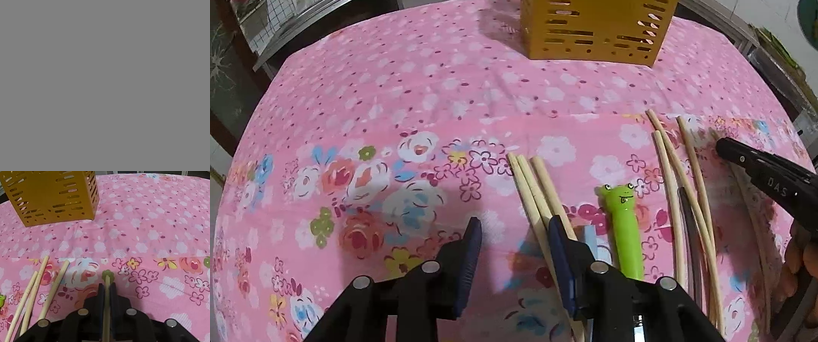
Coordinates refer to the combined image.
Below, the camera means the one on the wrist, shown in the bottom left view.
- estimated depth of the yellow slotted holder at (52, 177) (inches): 6
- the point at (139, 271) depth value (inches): 5
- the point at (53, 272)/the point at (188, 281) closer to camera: point at (188, 281)
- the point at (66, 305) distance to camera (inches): 5
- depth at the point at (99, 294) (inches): 4
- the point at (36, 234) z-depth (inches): 8
